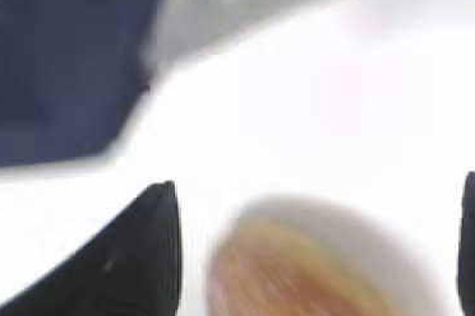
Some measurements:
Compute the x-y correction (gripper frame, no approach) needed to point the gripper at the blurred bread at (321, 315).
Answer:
0.003 m to the right and 0.115 m down.
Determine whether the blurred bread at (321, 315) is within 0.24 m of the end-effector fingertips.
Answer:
Yep.
